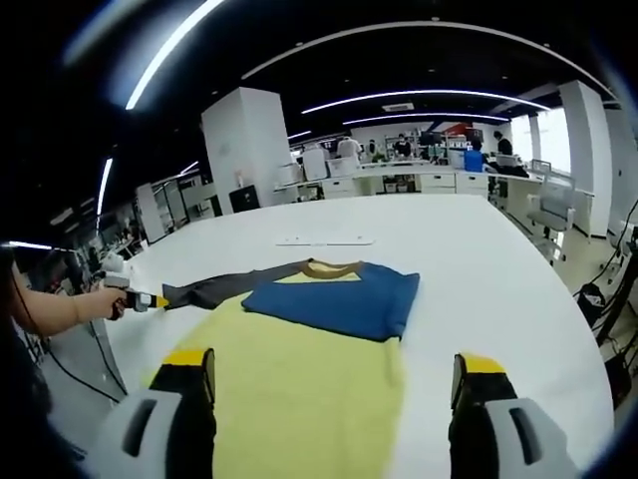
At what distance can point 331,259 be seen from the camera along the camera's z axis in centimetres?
48.5

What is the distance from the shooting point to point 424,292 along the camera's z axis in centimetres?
31.8

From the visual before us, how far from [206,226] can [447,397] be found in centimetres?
145.9

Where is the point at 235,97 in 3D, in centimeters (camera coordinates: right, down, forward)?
(-145.2, -244.7, 232.7)

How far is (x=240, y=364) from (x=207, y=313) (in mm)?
175

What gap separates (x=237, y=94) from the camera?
2296 mm

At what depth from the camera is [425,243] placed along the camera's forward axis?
0.467 m

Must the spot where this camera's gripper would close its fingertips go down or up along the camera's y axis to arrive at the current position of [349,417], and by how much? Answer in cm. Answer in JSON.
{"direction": "down", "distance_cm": 10.0}

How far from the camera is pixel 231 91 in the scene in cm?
229.0

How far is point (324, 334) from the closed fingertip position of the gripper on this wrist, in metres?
0.150

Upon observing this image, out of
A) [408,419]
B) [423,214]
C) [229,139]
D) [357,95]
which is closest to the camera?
[408,419]

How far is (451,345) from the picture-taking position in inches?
8.39

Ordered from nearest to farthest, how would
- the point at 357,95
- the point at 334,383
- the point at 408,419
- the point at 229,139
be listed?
1. the point at 408,419
2. the point at 334,383
3. the point at 229,139
4. the point at 357,95

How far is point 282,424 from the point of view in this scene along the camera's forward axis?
0.161 m

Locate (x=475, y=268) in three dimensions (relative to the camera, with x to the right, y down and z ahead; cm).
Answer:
(28.1, 2.6, 33.8)

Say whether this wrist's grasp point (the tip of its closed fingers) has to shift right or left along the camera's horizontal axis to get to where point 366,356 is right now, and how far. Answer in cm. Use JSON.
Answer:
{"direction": "right", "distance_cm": 3.1}

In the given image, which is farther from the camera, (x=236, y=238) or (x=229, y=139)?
(x=229, y=139)

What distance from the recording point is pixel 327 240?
0.587 m

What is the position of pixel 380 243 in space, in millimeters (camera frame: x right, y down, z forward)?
(125, -29, 510)

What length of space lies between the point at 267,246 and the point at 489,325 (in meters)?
0.599

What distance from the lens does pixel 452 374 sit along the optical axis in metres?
0.178

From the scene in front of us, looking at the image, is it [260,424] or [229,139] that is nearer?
[260,424]

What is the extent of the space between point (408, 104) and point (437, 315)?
6116 millimetres

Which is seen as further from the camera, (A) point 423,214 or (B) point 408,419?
(A) point 423,214

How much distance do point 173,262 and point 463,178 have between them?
2506 mm

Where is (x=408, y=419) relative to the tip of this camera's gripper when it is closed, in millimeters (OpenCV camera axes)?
(64, 103, 20)

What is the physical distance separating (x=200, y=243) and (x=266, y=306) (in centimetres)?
74.9
